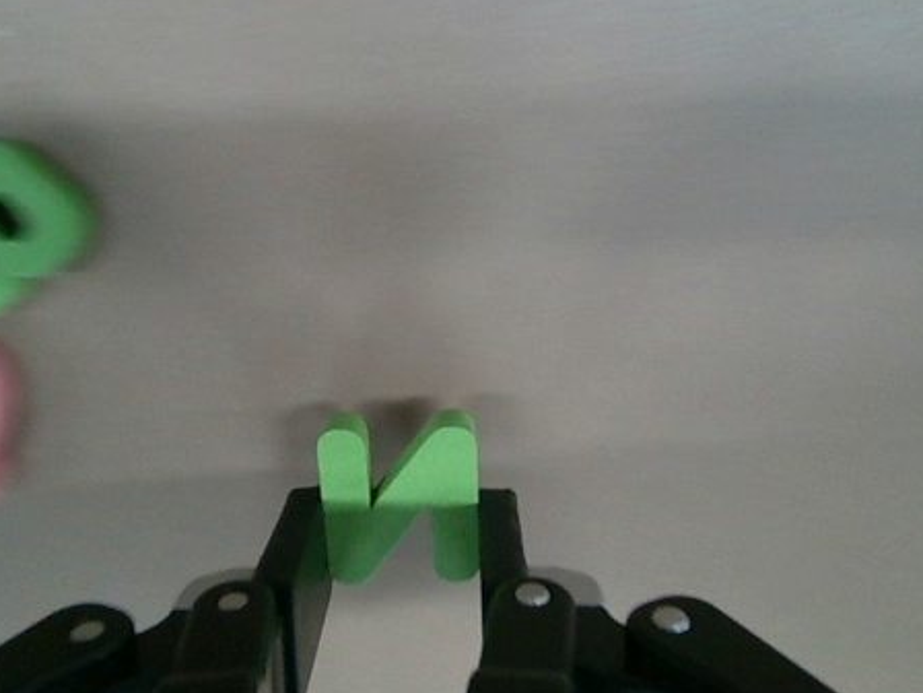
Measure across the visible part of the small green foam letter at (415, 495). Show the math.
Real span ≈ 2.8 cm
Endpoints: (321, 499), (476, 493)
Span in pixels = √((476 - 321)² + (499 - 493)²) = 155 px
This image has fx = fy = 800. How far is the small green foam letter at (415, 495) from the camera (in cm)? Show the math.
Distance from the camera = focal length · real span / span in pixels = 800 · 2.8 / 155 = 14.5 cm
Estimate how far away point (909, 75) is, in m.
0.156
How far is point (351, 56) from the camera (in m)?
0.148
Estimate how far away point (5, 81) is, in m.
0.144
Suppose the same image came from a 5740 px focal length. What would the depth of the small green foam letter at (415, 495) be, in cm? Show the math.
Distance from the camera = focal length · real span / span in pixels = 5740 · 2.8 / 155 = 103.7 cm
